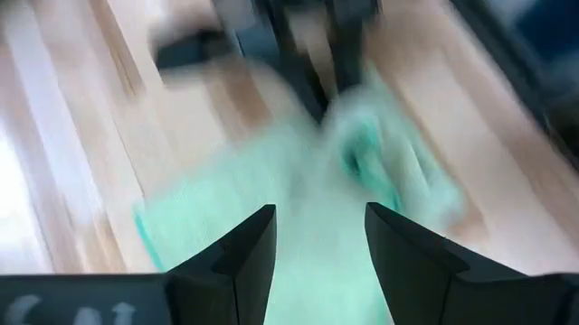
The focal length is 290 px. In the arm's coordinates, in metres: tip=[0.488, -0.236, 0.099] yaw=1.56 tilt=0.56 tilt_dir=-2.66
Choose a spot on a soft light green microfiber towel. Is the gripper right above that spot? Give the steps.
Soft light green microfiber towel: pixel (310, 171)
Spot straight below the gripper: (347, 211)
Error right in the image ≈ -0.025 m
Error up in the image ≈ 0.029 m
Image right, in the arm's axes = (cos(yaw), sin(yaw)) = (cos(1.56), sin(1.56)) = (0.011, 1.000)
Image up, in the arm's axes = (-sin(yaw), cos(yaw)) = (-1.000, 0.011)
Move = error right × image right + error up × image up = -0.025 × (0.011, 1.000) + 0.029 × (-1.000, 0.011) = (-0.029, -0.025) m
Target = tip + move = (0.488, -0.236) + (-0.029, -0.025) = (0.459, -0.261) m
Length of the move = √((-0.029)² + (-0.025)²) = 0.038 m
Lined up (within 0.02 m)? 0.038 ≥ 0.02, so no
